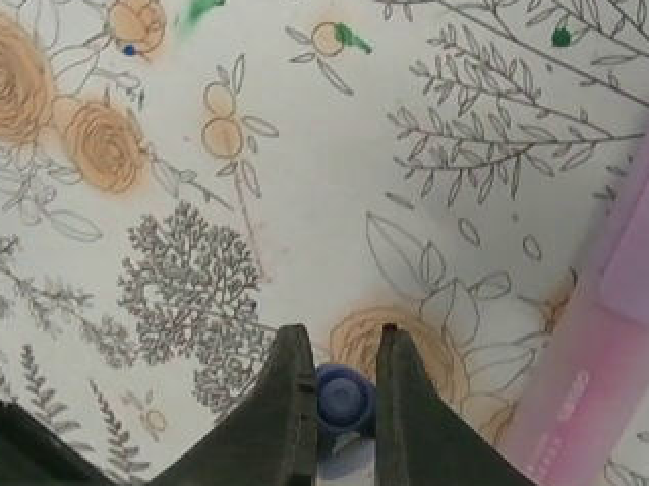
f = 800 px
Is the spot at (267, 411) more remote from the camera than the spot at (153, 5)? (Y/N) -> N.
Work out which of the spot at (3, 312) and the spot at (454, 204) is closer to the camera. -> spot at (454, 204)
How far away does the spot at (326, 328) sit from the point where this was shot? Report lengths in centimetres. A rough figure will do. -> 22
The spot at (194, 409) — depth? Report lengths in centimetres. A rough figure will do. -> 25
Taking depth into account, what's the distance between the spot at (153, 5) and the spot at (627, 98)? Report lengths in centimetres. A rough figure will do. -> 12
How far does the camera sit from the spot at (627, 98)? Report lengths in centimetres. A rough figure will do. -> 16
